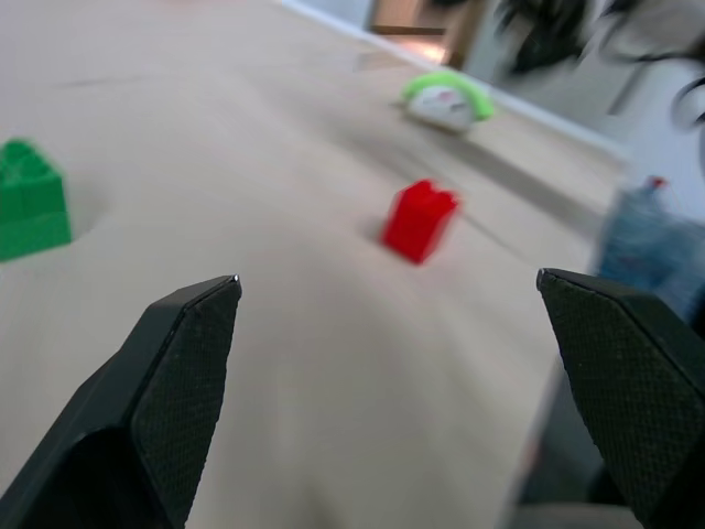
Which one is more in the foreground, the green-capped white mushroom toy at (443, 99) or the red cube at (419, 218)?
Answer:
the red cube
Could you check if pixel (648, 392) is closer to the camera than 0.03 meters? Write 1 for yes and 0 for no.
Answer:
0
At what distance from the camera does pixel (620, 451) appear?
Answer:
72 millimeters
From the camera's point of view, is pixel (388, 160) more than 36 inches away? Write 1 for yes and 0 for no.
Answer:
0
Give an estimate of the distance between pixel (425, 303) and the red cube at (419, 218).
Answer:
49 millimeters
